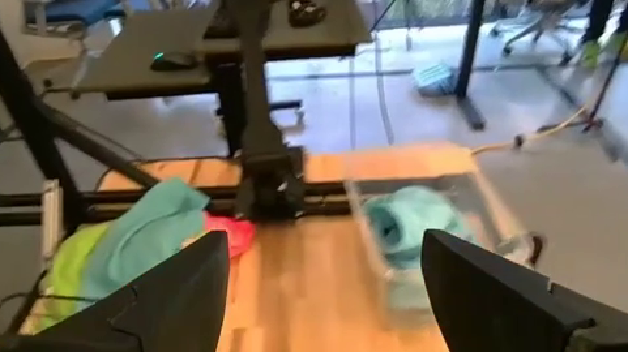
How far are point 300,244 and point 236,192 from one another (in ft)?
0.578

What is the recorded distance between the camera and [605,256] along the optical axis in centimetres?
181.4

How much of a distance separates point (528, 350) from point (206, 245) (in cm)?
6.3

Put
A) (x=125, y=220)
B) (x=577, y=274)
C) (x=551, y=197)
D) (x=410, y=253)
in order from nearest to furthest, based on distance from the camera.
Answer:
(x=410, y=253)
(x=125, y=220)
(x=577, y=274)
(x=551, y=197)

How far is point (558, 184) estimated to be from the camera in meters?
2.175

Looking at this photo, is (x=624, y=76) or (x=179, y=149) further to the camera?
(x=624, y=76)

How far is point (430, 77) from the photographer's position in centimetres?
298.0

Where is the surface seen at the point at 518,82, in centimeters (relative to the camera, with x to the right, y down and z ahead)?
(142.3, -65.1, 300.5)

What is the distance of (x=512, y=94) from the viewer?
2.882m

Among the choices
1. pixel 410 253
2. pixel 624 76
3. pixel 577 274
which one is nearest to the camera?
pixel 410 253

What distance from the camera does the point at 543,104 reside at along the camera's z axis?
276.4cm

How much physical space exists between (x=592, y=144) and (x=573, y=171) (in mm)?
311

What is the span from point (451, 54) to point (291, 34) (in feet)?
8.371

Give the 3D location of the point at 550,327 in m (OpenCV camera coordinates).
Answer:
(0.034, 0.022, 0.063)

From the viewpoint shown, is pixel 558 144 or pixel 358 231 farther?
pixel 558 144

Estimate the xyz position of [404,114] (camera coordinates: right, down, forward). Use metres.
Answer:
(0.573, -0.399, 2.743)

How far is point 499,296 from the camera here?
0.075m

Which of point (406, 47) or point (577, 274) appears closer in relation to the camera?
point (577, 274)

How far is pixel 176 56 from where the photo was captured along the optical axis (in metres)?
1.141

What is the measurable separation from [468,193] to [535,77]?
2.712m

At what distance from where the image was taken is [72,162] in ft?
2.718

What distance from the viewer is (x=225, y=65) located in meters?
1.077

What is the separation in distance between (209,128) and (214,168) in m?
1.831
